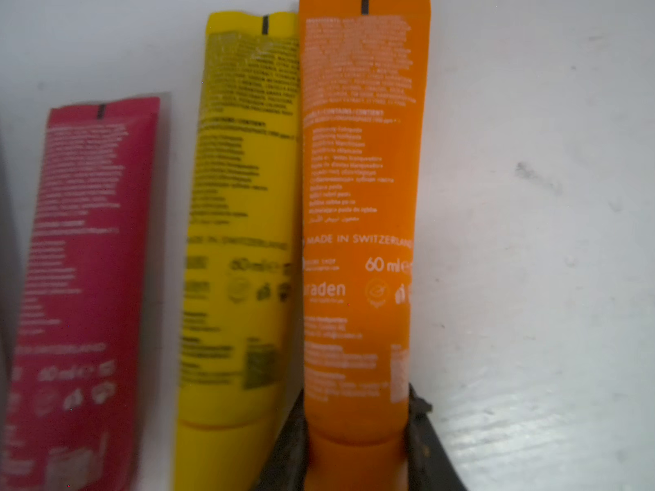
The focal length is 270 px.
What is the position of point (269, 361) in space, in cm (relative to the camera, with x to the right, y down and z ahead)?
(-1.8, 3.5, 9.0)

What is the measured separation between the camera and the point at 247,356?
0.088 meters

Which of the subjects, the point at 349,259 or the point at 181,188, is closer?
the point at 349,259

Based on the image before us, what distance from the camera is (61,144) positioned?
0.337 ft

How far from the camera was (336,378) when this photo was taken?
77mm

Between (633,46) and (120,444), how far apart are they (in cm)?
21.7

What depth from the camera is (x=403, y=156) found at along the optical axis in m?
0.081

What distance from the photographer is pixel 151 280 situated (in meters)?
0.112

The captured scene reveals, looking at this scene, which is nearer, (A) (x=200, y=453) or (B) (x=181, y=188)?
(A) (x=200, y=453)

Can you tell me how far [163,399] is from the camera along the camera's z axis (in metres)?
0.111

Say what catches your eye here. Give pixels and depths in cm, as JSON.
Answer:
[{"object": "orange tube", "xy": [360, 212], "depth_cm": 7.8}, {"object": "red tube", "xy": [84, 275], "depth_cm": 9.4}]

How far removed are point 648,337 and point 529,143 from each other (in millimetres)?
74

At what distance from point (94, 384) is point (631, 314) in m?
0.175

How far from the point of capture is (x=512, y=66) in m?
0.095

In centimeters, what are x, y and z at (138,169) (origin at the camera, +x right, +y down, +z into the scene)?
(-6.6, -2.5, 10.3)

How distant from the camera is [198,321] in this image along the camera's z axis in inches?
3.48

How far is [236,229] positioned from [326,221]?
0.096 feet

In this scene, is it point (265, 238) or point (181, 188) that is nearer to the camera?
point (265, 238)
